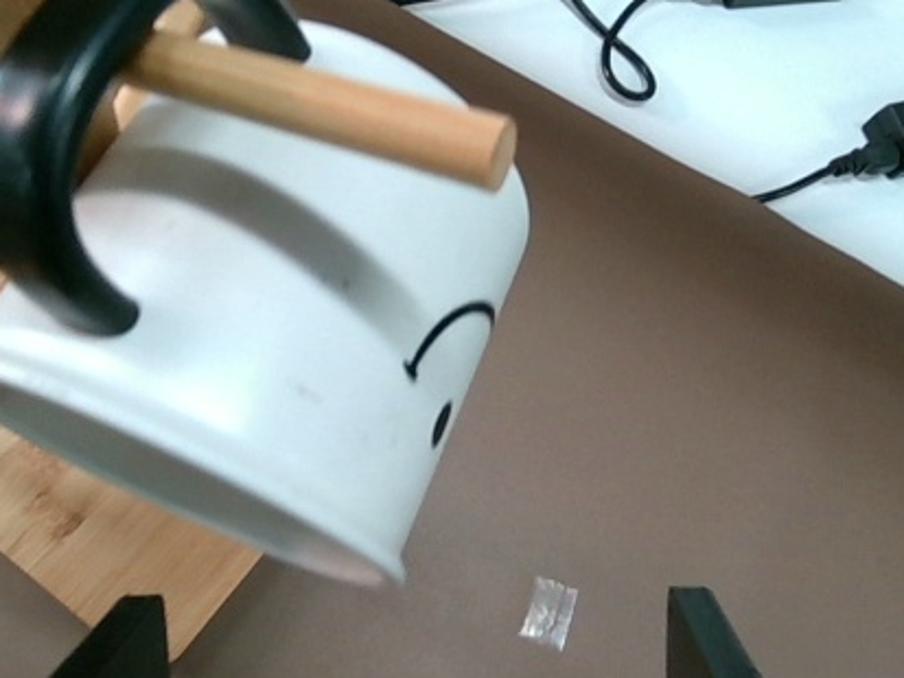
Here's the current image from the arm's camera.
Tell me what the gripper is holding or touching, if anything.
Nothing, as far as can be seen.
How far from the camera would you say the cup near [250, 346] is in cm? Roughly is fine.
about 13 cm
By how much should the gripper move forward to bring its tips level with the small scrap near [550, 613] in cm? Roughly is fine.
about 24 cm
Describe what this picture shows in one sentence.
A white mug with a simple face drawn on it and a black handle hangs tilted on a wooden peg above a brown surface, with black cables on a white surface in the background.
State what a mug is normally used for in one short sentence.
A mug is normally used for drinking beverages such as coffee or tea.
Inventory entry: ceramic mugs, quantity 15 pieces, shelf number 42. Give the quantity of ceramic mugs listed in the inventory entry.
The listed quantity is 15 pieces.
